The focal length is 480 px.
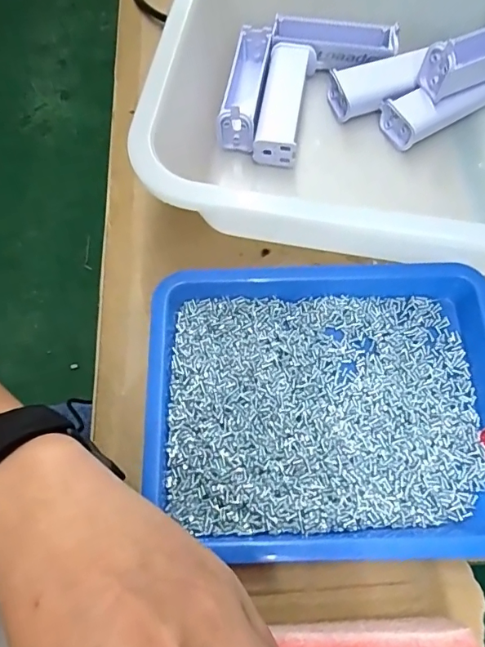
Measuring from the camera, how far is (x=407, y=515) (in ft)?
0.912

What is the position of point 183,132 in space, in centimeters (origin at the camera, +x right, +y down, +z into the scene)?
(-4.4, -14.3, 36.2)

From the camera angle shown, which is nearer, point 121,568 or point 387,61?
point 121,568

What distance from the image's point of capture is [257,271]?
32.3 cm

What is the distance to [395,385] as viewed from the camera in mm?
309

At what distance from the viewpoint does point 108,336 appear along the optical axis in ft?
1.078

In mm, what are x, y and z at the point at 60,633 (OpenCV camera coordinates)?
(-55, 94, 148)

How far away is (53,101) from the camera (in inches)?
54.38

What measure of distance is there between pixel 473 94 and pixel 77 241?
102.2 cm

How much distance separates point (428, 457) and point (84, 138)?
1403 millimetres

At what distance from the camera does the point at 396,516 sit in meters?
0.276

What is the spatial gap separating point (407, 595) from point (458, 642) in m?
0.048

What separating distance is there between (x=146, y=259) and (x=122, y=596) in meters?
0.248

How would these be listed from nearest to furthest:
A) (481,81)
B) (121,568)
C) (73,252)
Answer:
(121,568)
(481,81)
(73,252)

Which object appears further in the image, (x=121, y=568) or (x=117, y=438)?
(x=117, y=438)

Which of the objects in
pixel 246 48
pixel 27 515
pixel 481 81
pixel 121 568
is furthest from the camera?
pixel 246 48

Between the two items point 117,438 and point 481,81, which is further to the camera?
point 481,81

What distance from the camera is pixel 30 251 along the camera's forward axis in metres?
1.193

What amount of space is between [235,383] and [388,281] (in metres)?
0.123

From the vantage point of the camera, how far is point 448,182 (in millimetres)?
380

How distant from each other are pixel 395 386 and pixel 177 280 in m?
0.157

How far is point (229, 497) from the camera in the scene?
279mm

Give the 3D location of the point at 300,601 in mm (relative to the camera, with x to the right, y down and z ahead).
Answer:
(32, 153, 266)
